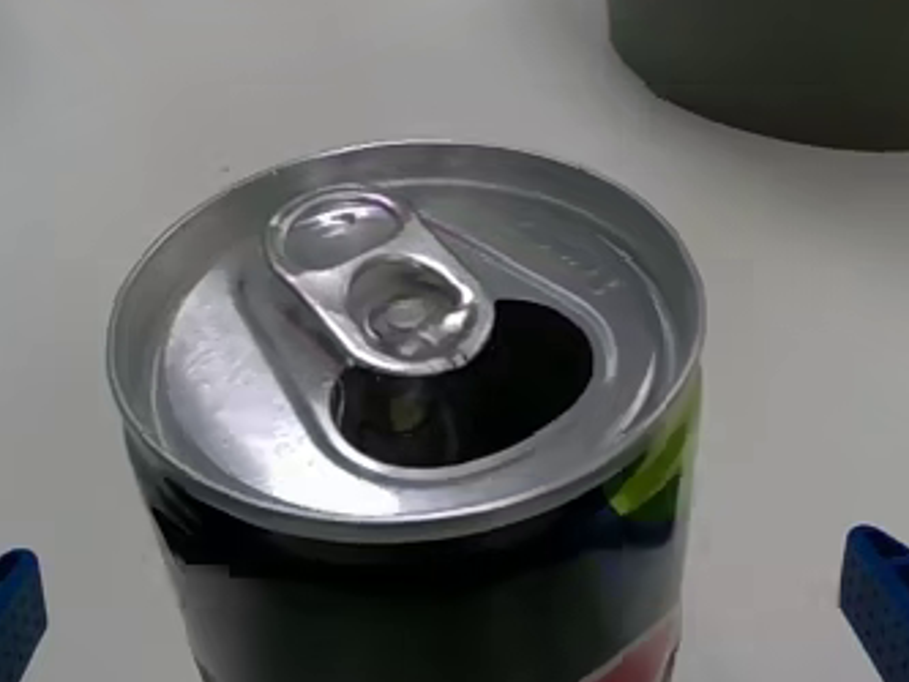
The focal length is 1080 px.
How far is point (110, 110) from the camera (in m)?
0.34
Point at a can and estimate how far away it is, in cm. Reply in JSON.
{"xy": [419, 497], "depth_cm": 7.8}
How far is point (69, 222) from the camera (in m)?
0.29
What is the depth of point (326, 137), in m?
0.32
